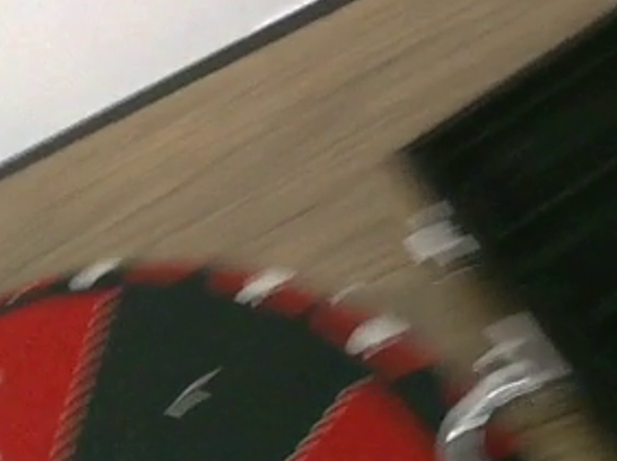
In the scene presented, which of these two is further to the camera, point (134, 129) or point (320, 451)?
point (134, 129)

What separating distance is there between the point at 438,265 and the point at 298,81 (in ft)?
0.463

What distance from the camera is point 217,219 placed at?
0.401 m

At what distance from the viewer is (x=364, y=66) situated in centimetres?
41.7

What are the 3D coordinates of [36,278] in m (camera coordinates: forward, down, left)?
(0.433, 0.024, 0.138)

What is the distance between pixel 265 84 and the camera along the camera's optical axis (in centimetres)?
44.1

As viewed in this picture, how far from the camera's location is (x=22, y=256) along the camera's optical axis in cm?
44.7

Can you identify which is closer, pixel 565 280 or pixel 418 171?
pixel 565 280

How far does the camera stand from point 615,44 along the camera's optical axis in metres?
0.321

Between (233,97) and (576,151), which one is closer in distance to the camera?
(576,151)

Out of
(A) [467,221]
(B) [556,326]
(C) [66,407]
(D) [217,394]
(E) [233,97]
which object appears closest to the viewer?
(B) [556,326]

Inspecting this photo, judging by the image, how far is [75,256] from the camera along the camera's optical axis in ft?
1.413

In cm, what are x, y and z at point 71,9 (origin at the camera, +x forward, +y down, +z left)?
(43.9, -11.3, 12.2)

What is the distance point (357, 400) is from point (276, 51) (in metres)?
0.210

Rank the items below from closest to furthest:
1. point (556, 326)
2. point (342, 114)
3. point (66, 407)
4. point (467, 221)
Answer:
point (556, 326) < point (467, 221) < point (66, 407) < point (342, 114)

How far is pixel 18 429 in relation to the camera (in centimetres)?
37.8

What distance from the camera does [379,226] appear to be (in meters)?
0.360

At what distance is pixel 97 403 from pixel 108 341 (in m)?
0.030

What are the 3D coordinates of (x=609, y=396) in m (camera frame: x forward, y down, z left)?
(0.254, 0.050, -0.090)

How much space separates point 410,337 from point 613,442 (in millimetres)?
96

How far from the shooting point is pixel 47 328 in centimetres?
40.6

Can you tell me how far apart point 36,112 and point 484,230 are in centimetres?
29.3

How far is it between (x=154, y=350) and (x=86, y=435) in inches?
1.77
